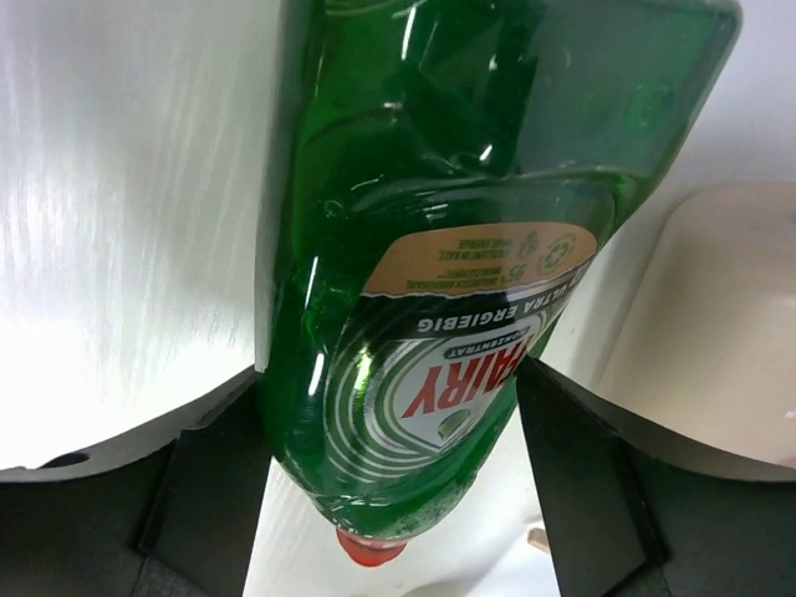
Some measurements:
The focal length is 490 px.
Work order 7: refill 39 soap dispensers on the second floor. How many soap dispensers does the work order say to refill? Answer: The work order says to refill 39 soap dispensers.
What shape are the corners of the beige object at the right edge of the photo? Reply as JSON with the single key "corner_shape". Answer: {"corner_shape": "rounded"}
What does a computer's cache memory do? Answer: It keeps frequently used data close to the processor so that it can be reached quickly.
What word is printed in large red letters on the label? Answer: The large red letters spell "FAIRY".
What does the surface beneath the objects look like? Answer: It is a pale, whitish surface with a slight sheen.
